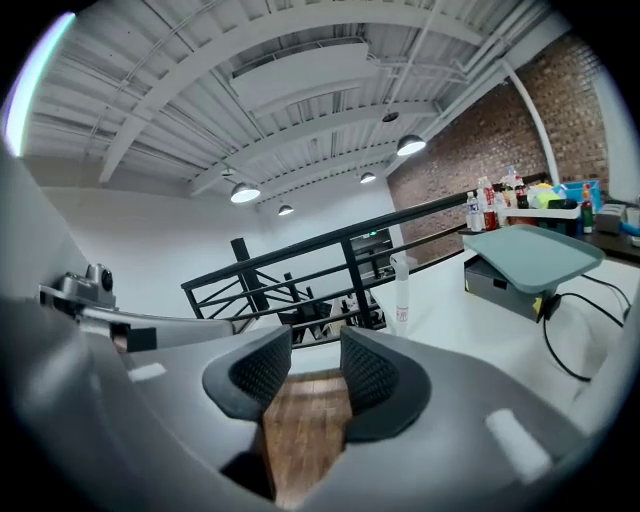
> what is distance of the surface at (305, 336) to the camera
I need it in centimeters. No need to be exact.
approximately 343 cm
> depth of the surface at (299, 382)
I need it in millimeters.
approximately 936 mm
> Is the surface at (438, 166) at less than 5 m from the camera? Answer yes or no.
yes
